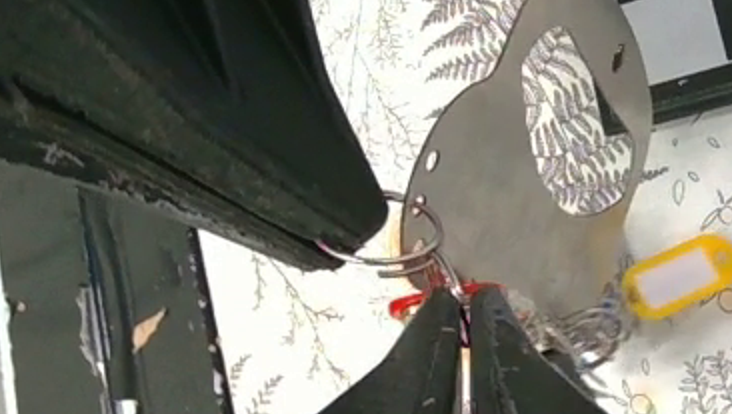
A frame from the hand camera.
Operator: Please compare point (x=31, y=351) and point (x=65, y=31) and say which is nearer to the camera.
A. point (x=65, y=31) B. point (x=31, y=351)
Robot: A
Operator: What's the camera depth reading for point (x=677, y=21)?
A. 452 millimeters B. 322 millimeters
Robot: B
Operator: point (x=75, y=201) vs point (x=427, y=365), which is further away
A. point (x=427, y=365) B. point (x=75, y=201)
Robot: B
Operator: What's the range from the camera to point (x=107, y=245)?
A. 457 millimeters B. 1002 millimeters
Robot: A
